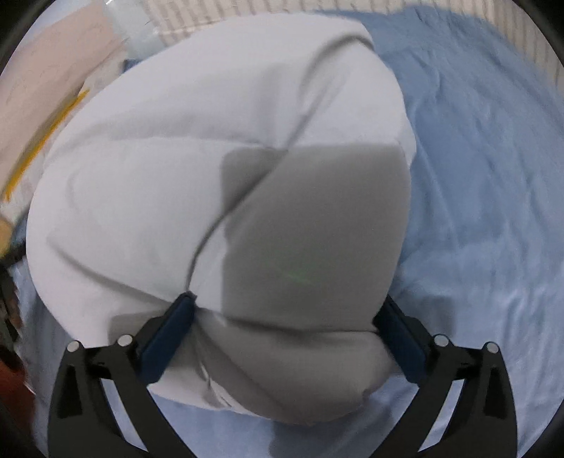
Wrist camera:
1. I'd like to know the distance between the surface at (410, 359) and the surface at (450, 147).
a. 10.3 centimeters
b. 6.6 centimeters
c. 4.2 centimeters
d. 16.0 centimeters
d. 16.0 centimeters
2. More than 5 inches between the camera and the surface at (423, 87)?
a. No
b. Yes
b. Yes
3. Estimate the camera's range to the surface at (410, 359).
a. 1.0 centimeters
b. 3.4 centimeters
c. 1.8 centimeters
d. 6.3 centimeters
d. 6.3 centimeters
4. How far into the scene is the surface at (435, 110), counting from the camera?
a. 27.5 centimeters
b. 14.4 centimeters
b. 14.4 centimeters
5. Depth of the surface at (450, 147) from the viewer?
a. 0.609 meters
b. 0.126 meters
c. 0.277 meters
b. 0.126 meters
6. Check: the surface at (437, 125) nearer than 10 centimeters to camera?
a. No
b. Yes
a. No
